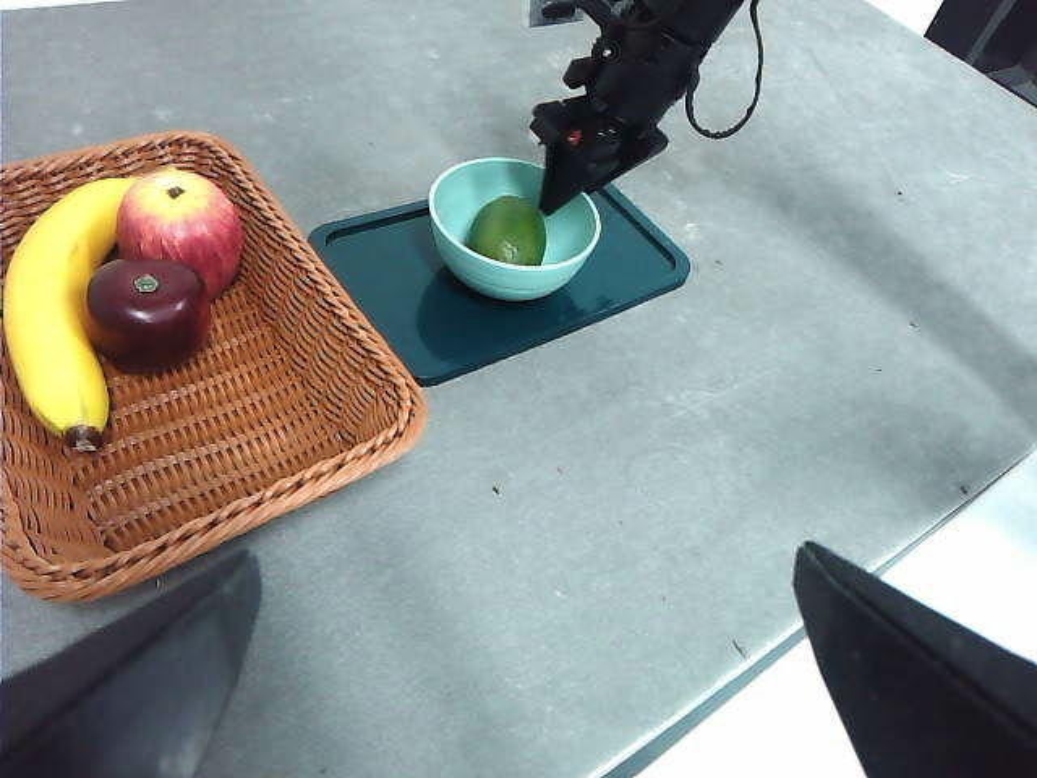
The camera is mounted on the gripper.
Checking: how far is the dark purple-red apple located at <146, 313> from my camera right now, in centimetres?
approximately 38 centimeters
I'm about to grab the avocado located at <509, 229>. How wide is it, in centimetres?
approximately 5 centimeters
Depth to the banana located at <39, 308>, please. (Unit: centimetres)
approximately 39 centimeters
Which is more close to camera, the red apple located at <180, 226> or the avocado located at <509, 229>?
the red apple
